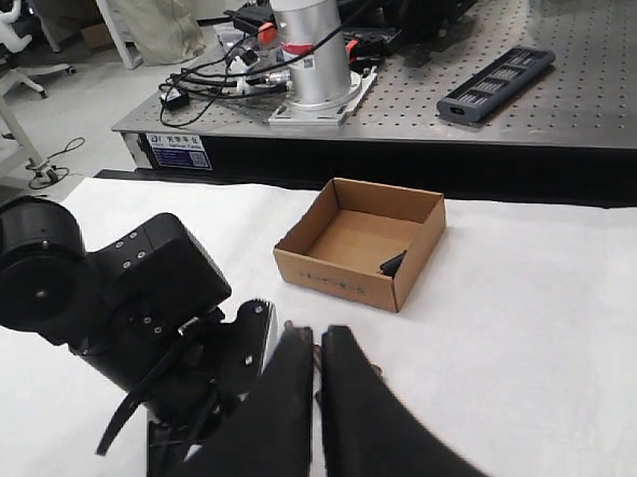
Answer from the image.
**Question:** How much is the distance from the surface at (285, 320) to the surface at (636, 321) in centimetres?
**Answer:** ~33.4 cm

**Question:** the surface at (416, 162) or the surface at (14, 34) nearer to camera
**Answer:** the surface at (416, 162)

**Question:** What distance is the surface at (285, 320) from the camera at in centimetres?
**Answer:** ~57.4 cm

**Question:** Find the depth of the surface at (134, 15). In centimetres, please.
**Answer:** ~328.9 cm

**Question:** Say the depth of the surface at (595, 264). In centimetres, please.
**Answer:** ~54.0 cm

